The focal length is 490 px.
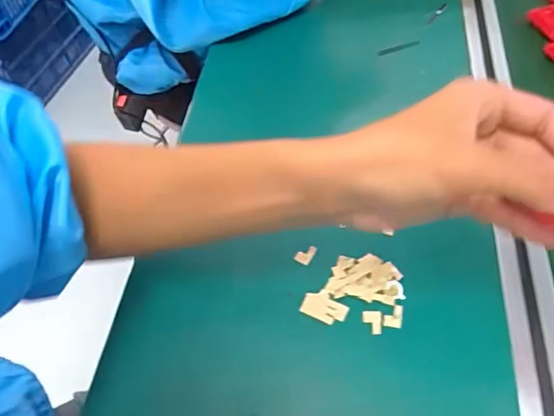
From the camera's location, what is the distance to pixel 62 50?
1.730 metres

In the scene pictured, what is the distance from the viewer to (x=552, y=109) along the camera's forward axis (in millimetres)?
257

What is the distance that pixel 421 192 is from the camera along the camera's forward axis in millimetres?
246

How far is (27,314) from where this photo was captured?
904 mm

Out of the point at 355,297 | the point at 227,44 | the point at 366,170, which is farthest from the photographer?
the point at 227,44

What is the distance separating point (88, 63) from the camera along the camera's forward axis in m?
1.760

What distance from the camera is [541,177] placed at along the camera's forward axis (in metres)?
0.224

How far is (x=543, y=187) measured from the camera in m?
0.222

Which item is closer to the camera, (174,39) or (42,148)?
(42,148)

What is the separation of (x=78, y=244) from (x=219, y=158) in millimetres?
99

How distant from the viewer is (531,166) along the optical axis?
226 millimetres

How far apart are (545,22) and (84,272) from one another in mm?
803

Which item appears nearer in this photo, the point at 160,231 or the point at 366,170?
the point at 366,170

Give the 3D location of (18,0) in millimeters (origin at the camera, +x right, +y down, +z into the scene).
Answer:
(-688, -556, 1379)

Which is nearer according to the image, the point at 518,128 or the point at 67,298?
the point at 518,128

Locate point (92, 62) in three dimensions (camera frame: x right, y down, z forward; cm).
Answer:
(-62.9, -50.0, 174.8)

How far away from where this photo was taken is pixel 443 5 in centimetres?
60.7

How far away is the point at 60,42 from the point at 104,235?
158.2 cm

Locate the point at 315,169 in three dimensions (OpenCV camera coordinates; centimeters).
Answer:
(2.1, -2.1, 26.5)

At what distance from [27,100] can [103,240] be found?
102mm

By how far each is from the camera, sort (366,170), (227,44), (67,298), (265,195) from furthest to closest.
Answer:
(67,298), (227,44), (265,195), (366,170)

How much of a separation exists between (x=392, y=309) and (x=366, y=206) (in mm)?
141

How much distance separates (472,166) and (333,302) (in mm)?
188
